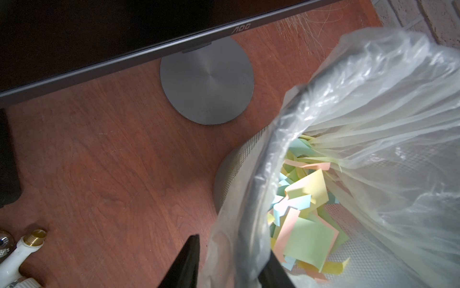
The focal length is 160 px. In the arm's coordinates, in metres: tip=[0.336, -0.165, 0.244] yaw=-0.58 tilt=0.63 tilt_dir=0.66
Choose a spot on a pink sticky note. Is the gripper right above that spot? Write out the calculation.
Pink sticky note: at (293, 214)
Spot straight below the gripper: (228, 236)
Error right in the picture ≈ 0.109 m
Error up in the picture ≈ -0.020 m, ignoring height (the point only appears above the landing spot because of the viewpoint)
Picture right, in the arm's axes = (cos(yaw), sin(yaw)) = (cos(-0.58), sin(-0.58)) = (0.836, -0.548)
Picture up, in the arm's axes = (-sin(yaw), cos(yaw)) = (0.548, 0.836)
Move = error right × picture right + error up × picture up = 0.109 × (0.836, -0.548) + (-0.020) × (0.548, 0.836) = (0.080, -0.076) m
Goal = tip + move = (0.336, -0.165) + (0.080, -0.076) = (0.416, -0.241) m
Distance to move = √(0.080² + (-0.076)²) = 0.110 m
Lined up (within 0.02 m)? 0.110 ≥ 0.02, so no
